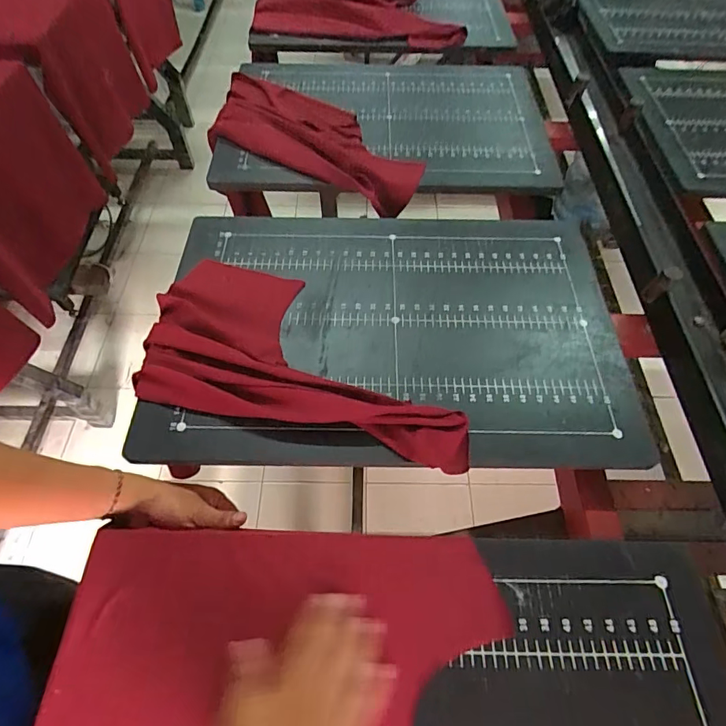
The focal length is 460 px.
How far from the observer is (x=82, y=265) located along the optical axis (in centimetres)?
166.6

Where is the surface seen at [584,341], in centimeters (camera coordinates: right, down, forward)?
(28.8, -2.7, 59.8)

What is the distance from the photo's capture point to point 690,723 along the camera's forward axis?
0.386m

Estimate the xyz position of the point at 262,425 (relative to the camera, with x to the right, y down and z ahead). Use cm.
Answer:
(-11.5, 7.1, 52.7)

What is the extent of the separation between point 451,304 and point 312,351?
0.662 feet

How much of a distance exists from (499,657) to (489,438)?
21.4 cm

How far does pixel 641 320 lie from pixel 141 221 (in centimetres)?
212.5

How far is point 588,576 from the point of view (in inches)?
17.88

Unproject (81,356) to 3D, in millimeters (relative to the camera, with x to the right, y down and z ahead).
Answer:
(-1045, -23, 1707)

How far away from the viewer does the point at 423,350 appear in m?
0.591

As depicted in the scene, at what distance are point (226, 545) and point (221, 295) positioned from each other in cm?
33.6

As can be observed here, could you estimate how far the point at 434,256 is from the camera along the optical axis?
683 mm

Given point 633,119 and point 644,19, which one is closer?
point 633,119

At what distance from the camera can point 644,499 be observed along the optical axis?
606 millimetres

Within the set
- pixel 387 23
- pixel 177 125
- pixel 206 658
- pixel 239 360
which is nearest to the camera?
pixel 206 658

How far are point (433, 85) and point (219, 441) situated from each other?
84.5 centimetres

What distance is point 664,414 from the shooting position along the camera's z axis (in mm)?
1565

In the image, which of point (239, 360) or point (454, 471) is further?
point (239, 360)

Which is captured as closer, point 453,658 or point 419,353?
point 453,658

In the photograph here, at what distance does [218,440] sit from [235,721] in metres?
0.260

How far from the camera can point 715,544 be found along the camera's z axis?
0.574 m

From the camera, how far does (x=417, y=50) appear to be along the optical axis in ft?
3.588

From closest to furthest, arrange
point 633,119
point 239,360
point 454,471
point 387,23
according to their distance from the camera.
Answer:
point 454,471 → point 239,360 → point 633,119 → point 387,23
